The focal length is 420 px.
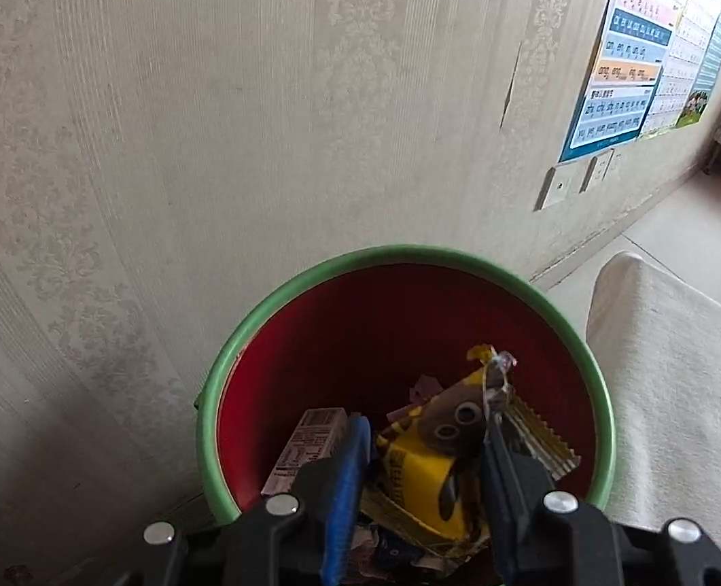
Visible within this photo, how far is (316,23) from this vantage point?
0.834 ft

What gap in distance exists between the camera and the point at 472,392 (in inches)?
4.12

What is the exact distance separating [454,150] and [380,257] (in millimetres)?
216

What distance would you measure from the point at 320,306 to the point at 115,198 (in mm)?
169

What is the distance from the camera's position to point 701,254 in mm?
1130

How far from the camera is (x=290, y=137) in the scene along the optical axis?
1.016 feet

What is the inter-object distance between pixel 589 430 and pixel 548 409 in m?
0.054

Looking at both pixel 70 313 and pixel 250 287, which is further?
pixel 250 287

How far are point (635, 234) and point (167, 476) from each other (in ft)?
4.675

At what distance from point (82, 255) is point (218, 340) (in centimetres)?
17.1

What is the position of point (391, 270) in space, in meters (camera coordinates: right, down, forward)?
(0.022, -0.017, 0.302)

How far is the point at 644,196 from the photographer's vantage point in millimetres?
1138

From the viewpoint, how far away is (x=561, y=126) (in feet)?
1.791

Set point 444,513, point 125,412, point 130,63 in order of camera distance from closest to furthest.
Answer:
point 444,513 < point 130,63 < point 125,412

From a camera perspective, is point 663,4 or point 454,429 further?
point 663,4

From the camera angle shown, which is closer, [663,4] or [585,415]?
[585,415]

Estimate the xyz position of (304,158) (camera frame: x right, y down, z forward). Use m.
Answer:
(-0.048, -0.110, 0.330)

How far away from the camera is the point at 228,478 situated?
0.198 meters

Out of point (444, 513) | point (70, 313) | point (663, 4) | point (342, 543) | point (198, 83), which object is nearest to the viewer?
point (342, 543)

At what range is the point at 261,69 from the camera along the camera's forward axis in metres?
0.257

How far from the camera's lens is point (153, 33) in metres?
0.194

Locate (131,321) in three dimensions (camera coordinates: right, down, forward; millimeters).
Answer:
(-193, 20, 312)

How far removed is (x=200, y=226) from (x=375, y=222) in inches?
7.55
